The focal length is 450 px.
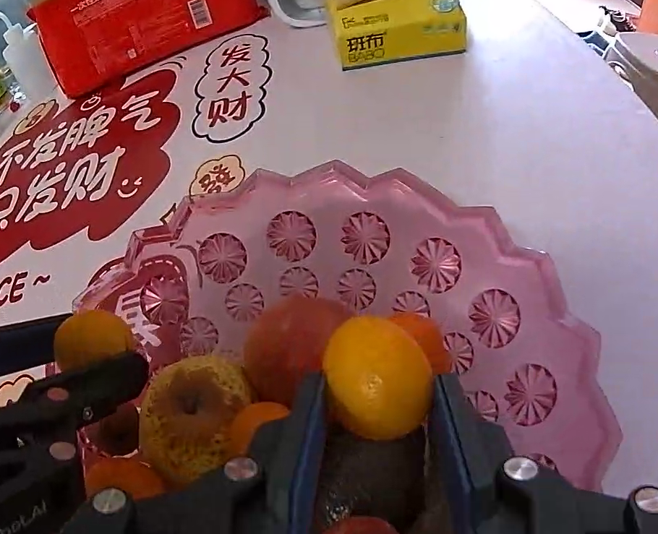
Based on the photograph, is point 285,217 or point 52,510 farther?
point 285,217

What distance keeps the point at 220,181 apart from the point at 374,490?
0.276 metres

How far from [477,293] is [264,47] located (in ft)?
1.361

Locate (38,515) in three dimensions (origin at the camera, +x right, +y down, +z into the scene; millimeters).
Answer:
(-66, 54, 71)

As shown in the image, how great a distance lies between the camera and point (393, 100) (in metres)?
0.383

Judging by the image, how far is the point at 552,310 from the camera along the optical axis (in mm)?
184

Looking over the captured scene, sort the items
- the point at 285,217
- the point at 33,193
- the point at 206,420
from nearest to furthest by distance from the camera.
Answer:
1. the point at 206,420
2. the point at 285,217
3. the point at 33,193

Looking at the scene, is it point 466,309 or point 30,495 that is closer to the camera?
point 30,495

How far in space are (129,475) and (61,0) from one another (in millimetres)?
534

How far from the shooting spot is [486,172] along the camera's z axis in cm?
31.9

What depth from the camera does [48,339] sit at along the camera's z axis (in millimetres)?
152

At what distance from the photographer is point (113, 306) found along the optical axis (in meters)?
0.232

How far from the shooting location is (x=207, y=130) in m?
0.404

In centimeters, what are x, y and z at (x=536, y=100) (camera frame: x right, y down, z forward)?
(19.0, -15.7, 35.9)

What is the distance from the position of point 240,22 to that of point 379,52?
0.230m

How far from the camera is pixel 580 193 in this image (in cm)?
29.5

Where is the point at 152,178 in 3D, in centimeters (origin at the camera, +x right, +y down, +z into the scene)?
(-16.3, -8.0, 38.0)

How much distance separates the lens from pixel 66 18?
0.415 m

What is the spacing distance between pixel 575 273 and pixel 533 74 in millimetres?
239

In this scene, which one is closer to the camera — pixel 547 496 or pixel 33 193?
pixel 547 496

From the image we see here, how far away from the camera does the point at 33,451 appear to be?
86 millimetres

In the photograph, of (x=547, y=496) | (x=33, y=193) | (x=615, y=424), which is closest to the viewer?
(x=547, y=496)

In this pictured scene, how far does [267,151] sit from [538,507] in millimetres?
352
